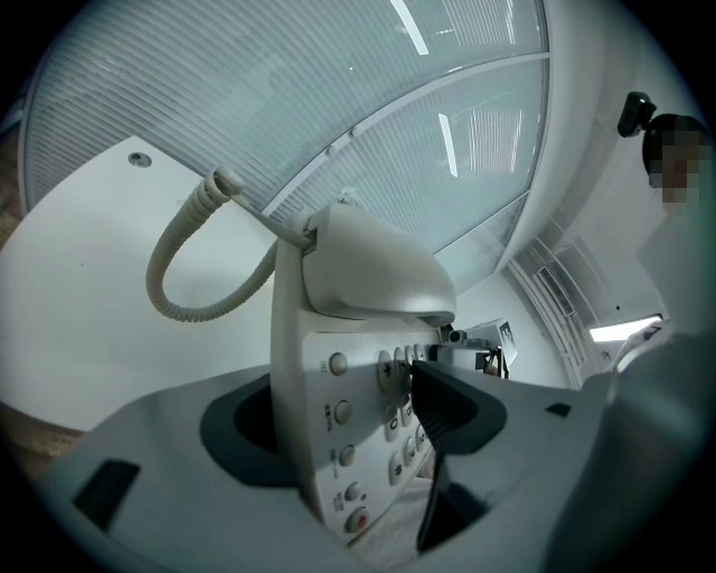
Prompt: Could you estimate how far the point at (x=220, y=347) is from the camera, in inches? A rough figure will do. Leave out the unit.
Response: 9

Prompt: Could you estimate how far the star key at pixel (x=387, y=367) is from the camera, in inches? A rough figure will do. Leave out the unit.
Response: 3

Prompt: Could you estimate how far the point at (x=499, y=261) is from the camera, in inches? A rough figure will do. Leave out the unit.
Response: 93

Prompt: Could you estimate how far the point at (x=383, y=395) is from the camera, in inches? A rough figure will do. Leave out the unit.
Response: 3

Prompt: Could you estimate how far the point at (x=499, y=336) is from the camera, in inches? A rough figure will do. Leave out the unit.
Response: 7

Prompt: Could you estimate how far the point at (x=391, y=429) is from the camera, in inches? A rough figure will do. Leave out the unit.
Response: 3

